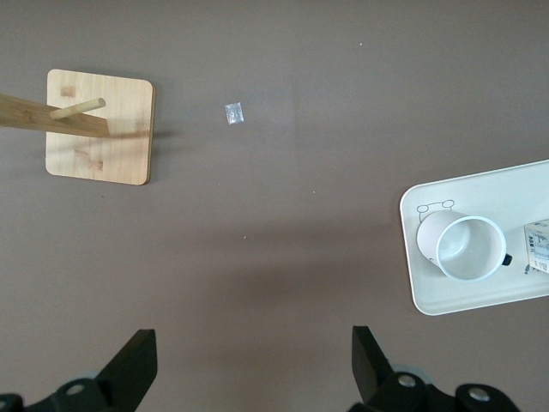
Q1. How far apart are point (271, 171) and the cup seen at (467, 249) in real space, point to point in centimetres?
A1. 34.2

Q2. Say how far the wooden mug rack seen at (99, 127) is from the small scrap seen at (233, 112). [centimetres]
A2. 19.9

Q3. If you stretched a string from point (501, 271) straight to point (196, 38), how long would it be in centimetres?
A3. 61.0

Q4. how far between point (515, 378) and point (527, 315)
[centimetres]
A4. 11.6

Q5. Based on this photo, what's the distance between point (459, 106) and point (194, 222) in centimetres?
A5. 45.3

